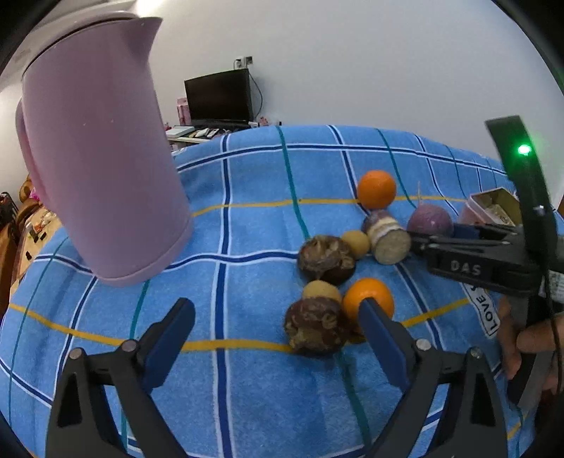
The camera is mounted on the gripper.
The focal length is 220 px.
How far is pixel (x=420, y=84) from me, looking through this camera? 0.759 m
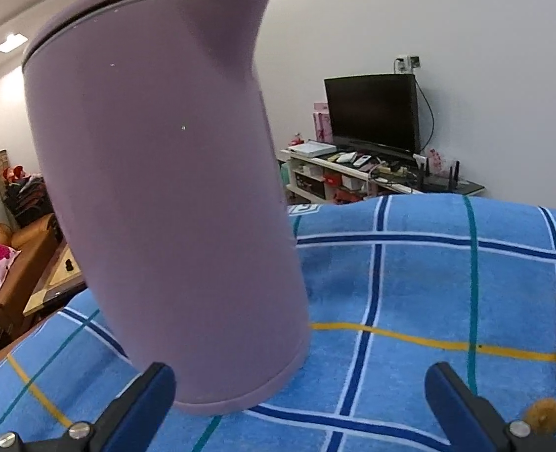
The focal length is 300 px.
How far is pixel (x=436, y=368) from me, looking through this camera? 0.089 m
